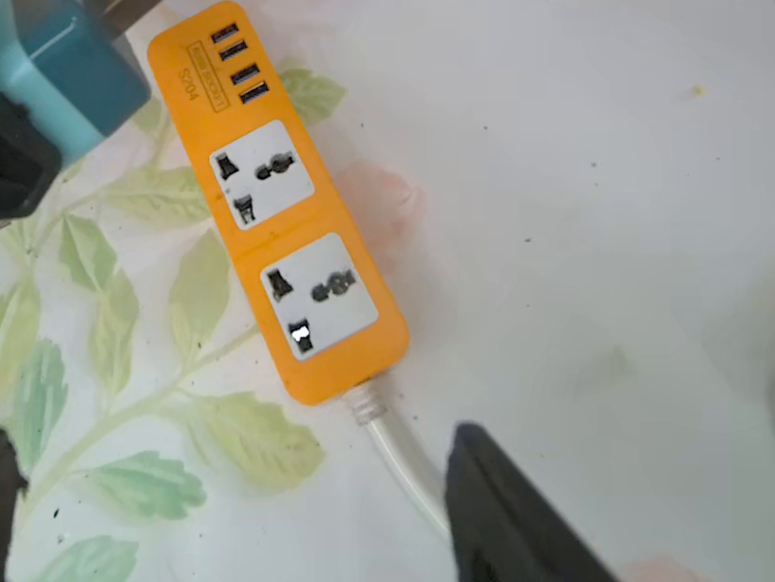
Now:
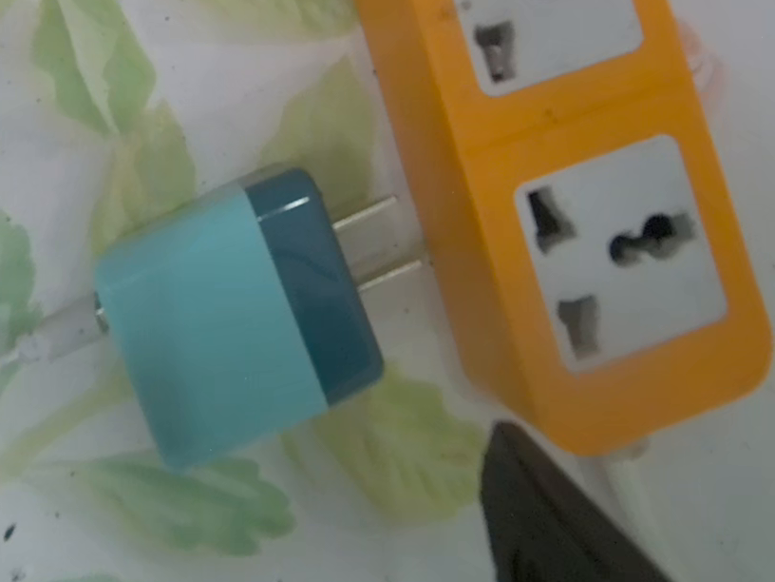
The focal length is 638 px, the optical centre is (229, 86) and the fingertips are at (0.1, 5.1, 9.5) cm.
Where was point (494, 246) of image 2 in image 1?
[253, 302]
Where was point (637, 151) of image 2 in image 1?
[319, 243]
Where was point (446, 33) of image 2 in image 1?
[221, 205]
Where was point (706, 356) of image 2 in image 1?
[371, 340]
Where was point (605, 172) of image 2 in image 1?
[304, 256]
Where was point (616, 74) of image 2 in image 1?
[303, 208]
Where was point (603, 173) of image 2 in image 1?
[303, 257]
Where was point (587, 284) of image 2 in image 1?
[302, 314]
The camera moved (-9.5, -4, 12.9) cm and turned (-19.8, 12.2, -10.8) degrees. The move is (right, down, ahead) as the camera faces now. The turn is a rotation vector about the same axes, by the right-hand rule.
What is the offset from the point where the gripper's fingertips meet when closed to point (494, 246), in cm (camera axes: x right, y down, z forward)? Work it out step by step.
Same point in image 1: (253, 302)
Lens distortion: small
Without the rotation = (253, 302) rotated by (19.8, -12.2, 10.8) degrees = (98, 64)
Shift in x = 98 - 494 = -396 px
Pixels from centre = 98 - 229 = -131 px
Depth = (focal length · move right - pixels from centre · move ahead) / shift = (638 · (-9.5) - (-131) · 12.9) / (-396) = (-6061 - (-1689.9)) / (-396) = -4371.1 / (-396) = 11.0 cm
Right of the camera ≈ 4.6 cm
Down from the camera ≈ 2.6 cm
From the fingertips = (right, down, depth) - fingertips = (4.6, 2.6, 11.0) - (0.1, 5.1, 9.5) = (4.5, -2.5, 1.5) cm
Between the fingers? no
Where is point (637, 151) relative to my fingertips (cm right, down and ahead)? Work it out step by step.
Same point in image 1: (319, 243)
Lens distortion: small
Without the rotation = (319, 243) rotated by (19.8, -12.2, 10.8) degrees = (172, 20)
Shift in x = 172 - 637 = -465 px
Pixels from centre = 172 - 229 = -57 px
Depth = (focal length · move right - pixels from centre · move ahead) / shift = (638 · (-9.5) - (-57) · 12.9) / (-465) = (-6061 - (-735.3)) / (-465) = -5325.7 / (-465) = 11.5 cm
Right of the camera = (x - centre x) · depth / focal length = (637 - 229) · 11.5 / 638 = 7.4 cm
Down from the camera = (y - centre y) · depth / focal length = (151 - 86) · 11.5 / 638 = 1.2 cm
From the fingertips = (right, down, depth) - fingertips = (7.4, 1.2, 11.5) - (0.1, 5.1, 9.5) = (7.3, -3.9, 2.0) cm
Between the fingers? no
